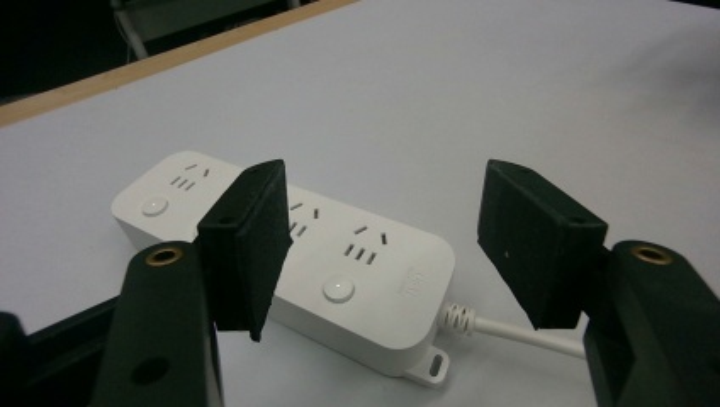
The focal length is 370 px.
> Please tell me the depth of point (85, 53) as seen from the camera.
Maybe 134.5 centimetres.
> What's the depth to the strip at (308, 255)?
The strip at (308, 255) sits about 19.1 centimetres away.
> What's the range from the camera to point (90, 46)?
Roughly 134.8 centimetres.
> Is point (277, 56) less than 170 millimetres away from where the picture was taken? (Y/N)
N
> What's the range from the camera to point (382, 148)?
I'd say 29.8 centimetres.
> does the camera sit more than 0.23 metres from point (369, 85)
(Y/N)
Y
